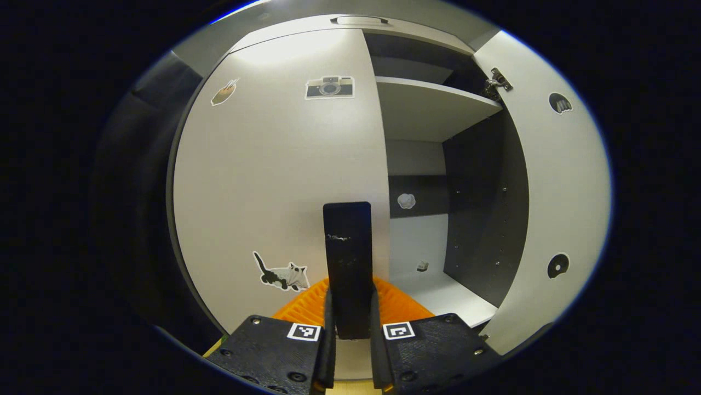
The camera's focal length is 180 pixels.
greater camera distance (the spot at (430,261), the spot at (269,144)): The spot at (430,261).
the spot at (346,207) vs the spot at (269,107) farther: The spot at (269,107).
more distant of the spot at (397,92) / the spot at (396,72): The spot at (396,72).
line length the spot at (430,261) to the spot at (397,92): 488 mm.
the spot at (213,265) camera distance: 132 mm.
